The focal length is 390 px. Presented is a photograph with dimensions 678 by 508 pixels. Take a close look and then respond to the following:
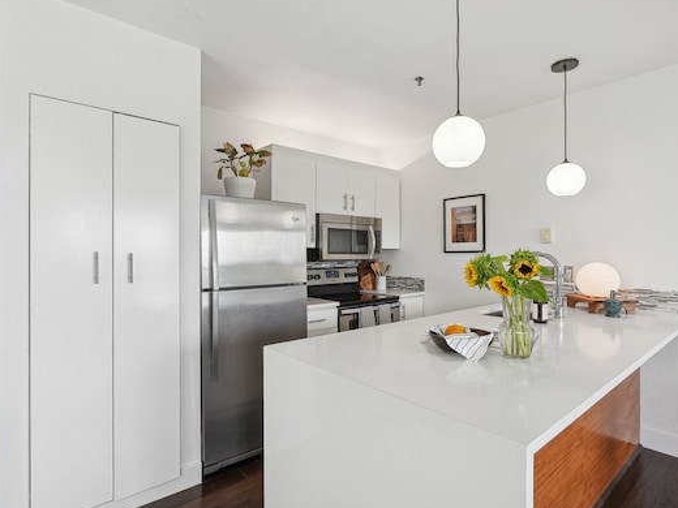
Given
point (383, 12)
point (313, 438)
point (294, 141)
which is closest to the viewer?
point (313, 438)

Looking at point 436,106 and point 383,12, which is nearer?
point 383,12

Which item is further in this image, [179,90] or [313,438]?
[179,90]

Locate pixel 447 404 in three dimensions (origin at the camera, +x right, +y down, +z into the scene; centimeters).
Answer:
(26, 37, 93)

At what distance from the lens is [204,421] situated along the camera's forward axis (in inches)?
87.3

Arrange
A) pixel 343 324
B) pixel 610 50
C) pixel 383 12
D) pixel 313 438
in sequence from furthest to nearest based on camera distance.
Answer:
pixel 343 324
pixel 610 50
pixel 383 12
pixel 313 438

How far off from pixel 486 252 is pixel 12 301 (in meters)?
3.19

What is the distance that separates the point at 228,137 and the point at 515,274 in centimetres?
271

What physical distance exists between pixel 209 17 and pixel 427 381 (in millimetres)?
1977

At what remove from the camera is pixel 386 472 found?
101 cm

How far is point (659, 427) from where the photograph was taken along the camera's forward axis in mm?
2472

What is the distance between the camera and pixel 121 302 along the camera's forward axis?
6.35 ft

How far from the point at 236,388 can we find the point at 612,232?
8.86 ft

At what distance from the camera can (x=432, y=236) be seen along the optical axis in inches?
150

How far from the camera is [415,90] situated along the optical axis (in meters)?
2.83

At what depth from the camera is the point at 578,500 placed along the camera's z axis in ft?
5.09

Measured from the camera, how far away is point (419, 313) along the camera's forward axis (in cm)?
381

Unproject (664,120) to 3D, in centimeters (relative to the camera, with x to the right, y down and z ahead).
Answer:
(207, -85, 245)

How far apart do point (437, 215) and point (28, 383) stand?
10.6 feet

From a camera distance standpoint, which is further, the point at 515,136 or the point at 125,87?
the point at 515,136

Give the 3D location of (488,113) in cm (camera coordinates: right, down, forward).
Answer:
(127, -119, 329)

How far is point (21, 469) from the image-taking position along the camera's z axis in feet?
5.55

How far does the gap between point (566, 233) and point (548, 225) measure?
149 mm
